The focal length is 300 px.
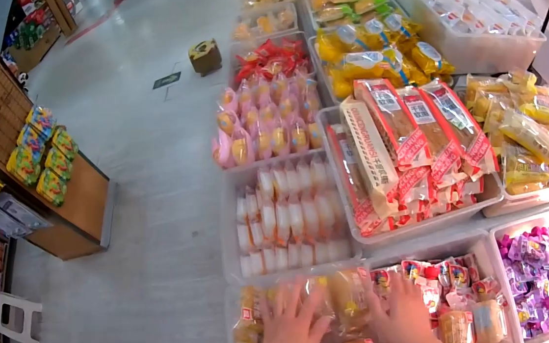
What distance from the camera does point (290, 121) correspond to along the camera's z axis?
0.764 m

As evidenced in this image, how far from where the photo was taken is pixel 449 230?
0.561 m

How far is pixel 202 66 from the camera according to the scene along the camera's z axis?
239.2 cm

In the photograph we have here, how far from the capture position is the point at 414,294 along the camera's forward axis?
16.75 inches

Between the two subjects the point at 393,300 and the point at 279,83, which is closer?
the point at 393,300

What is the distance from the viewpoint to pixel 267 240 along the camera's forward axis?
0.711 m

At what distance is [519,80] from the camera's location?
0.486 metres

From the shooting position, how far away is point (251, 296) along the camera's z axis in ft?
1.773

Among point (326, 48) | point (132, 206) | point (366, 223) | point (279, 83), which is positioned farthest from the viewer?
point (132, 206)

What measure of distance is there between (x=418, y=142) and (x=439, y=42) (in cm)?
33.2

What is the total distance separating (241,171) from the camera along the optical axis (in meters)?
0.756

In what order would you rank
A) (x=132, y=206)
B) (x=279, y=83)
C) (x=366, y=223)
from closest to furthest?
(x=366, y=223), (x=279, y=83), (x=132, y=206)

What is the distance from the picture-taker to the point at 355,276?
501 millimetres

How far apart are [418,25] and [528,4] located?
13.58 inches

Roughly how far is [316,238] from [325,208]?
0.089 meters

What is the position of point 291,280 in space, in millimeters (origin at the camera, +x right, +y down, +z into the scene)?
(26, 197, 521)

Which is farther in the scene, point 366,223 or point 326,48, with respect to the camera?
point 326,48

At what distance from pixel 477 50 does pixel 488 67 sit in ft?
0.232

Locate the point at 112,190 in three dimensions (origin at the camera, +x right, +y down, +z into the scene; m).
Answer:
(-1.198, 0.101, 1.984)

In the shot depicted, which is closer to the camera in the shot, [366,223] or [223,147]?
[366,223]

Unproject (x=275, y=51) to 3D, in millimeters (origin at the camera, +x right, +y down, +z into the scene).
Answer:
(-11, -461, 1100)

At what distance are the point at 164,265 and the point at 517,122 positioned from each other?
5.839 ft

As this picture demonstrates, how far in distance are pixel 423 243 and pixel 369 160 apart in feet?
0.868
